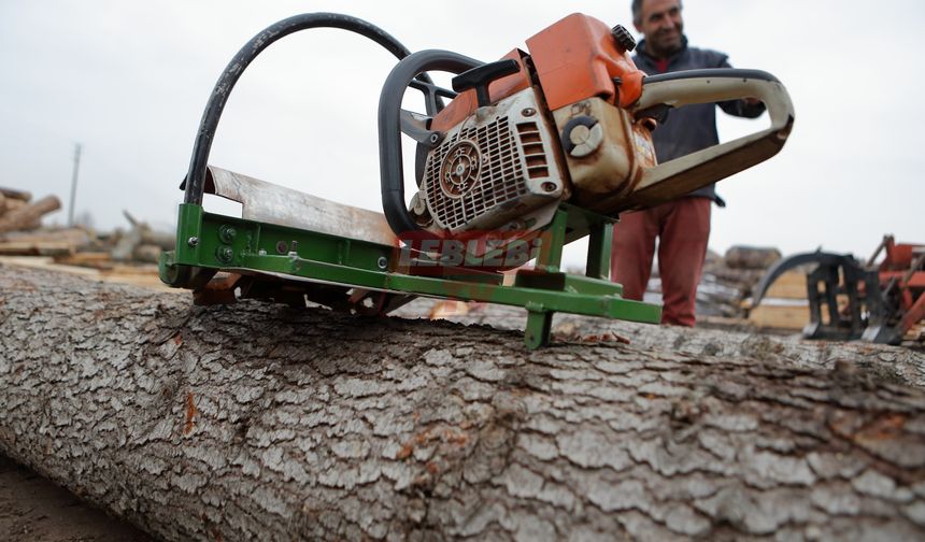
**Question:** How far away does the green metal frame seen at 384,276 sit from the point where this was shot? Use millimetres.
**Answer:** approx. 644 mm

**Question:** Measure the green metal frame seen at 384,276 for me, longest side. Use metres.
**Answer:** approx. 0.480 m

